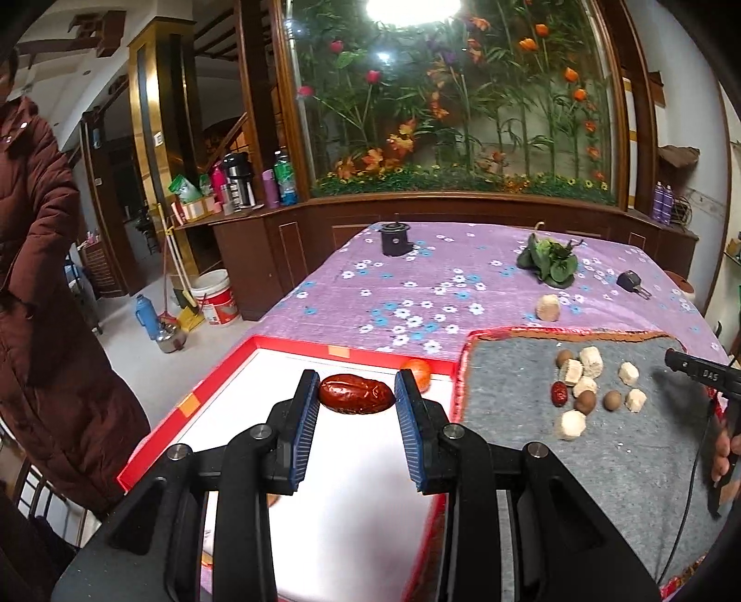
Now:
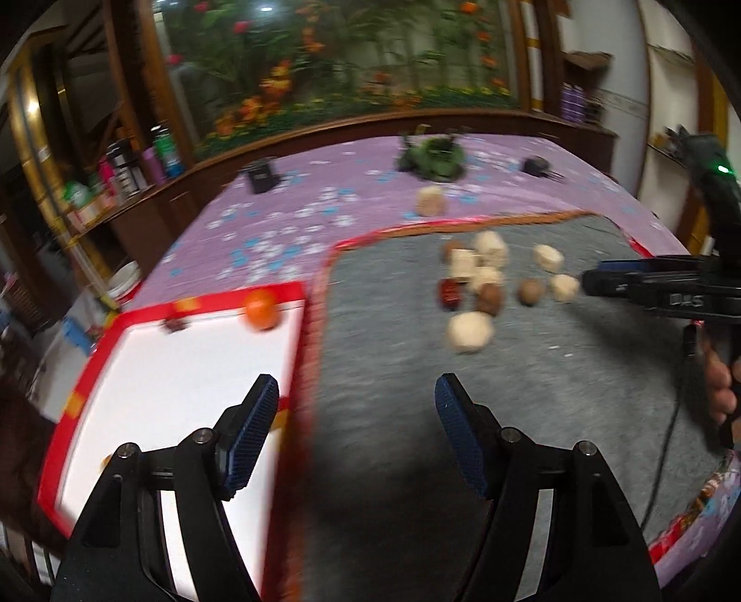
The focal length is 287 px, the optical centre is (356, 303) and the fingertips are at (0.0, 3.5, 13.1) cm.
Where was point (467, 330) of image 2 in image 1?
[570, 424]
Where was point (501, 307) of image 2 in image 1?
[592, 410]
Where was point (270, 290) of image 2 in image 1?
[425, 362]
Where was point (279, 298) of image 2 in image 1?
[431, 370]
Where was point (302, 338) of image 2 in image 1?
[452, 408]
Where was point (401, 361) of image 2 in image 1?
[520, 439]
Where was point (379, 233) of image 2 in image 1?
[510, 331]
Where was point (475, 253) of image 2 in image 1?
[581, 364]
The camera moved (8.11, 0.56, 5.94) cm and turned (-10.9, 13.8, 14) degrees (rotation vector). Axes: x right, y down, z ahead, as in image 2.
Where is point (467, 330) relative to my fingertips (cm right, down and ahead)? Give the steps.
Same point in image 1: (570, 424)
Lens distortion: too large to triangulate
Depth ≈ 17.8 cm
Right of the camera ≈ 7.3 cm
Down from the camera ≈ 1.8 cm
Offset = (right, down, depth) − fingertips = (7.3, 1.8, 17.8) − (0.0, 3.5, 13.1) = (7.3, -1.7, 4.7) cm
Between the fingers? no
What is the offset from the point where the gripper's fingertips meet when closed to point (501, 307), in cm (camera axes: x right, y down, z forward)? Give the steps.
Same point in image 1: (592, 410)
Lens distortion: too large to triangulate
Depth ≈ 19.8 cm
Right of the camera ≈ 11.0 cm
Down from the camera ≈ 0.3 cm
Offset = (right, down, depth) − fingertips = (11.0, 0.3, 19.8) − (0.0, 3.5, 13.1) = (11.0, -3.2, 6.7) cm
Between the fingers? no
